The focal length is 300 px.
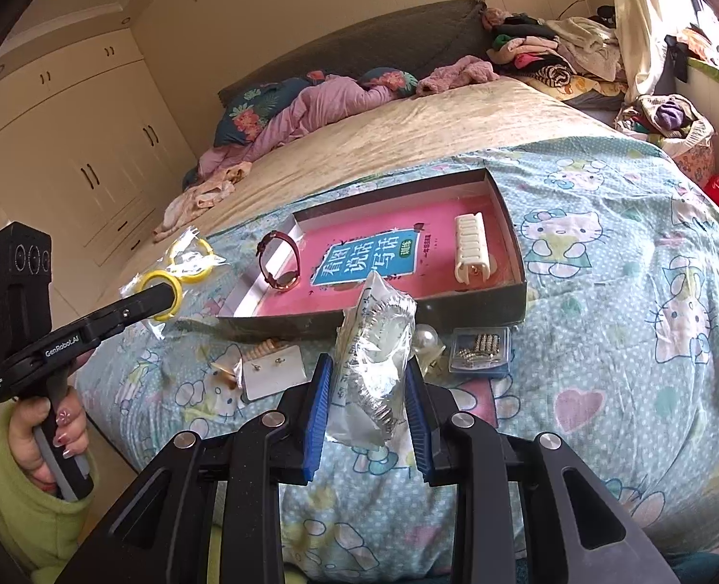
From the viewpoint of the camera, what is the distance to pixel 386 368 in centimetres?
10.9

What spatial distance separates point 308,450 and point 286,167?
1.000m

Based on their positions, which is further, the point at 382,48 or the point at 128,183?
the point at 128,183

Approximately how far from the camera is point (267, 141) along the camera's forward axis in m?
1.407

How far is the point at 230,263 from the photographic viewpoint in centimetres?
47.3

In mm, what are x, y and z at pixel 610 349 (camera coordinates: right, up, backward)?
(176, -41, -149)

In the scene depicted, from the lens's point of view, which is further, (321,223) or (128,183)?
(128,183)

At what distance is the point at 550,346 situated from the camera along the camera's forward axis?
0.580 ft

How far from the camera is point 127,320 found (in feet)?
0.482

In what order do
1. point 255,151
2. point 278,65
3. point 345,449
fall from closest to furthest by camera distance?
point 345,449 → point 255,151 → point 278,65

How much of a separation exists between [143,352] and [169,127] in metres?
2.850

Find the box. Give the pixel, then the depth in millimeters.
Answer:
[434,275], 274 millimeters

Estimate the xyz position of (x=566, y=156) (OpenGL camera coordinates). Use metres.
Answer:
(0.334, 0.219, -0.355)

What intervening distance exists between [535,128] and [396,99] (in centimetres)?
109.1

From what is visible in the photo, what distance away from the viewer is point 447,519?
13.5cm

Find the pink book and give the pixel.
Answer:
(365, 263)

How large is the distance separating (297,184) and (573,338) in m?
0.675

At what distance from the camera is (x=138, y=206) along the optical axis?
6.216 feet

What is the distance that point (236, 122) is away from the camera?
1248mm
